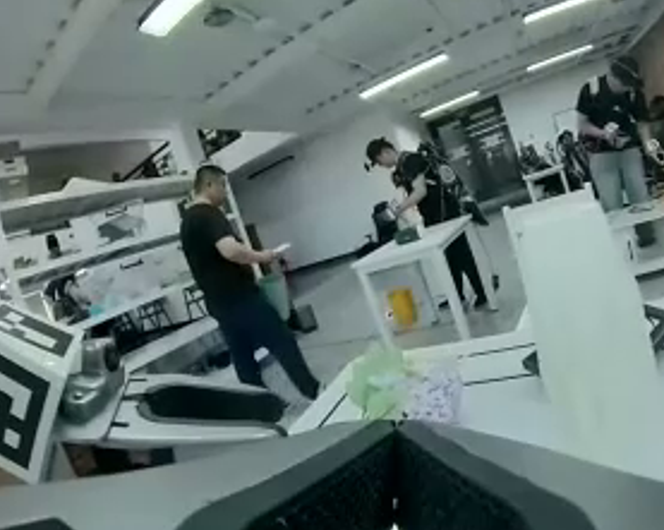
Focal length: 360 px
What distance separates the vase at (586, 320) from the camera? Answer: The camera is 0.17 meters from the vase at (586, 320).
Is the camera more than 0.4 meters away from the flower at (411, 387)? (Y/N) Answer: N
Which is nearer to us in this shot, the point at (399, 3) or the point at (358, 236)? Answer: The nearer one is the point at (399, 3).
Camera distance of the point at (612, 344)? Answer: Its depth is about 0.16 meters.
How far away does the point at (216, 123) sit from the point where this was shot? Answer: It's 4.21 meters away.
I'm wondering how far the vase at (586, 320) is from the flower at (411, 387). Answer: Estimated: 0.19 meters.
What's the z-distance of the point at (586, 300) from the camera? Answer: Close to 0.17 meters.
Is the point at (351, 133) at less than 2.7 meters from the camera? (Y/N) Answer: N
